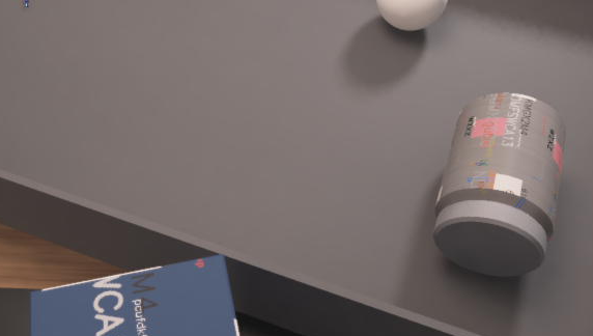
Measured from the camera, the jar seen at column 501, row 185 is 14.2 inches away.
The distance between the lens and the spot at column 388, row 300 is 15.4 inches.
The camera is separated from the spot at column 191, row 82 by 19.0 inches.
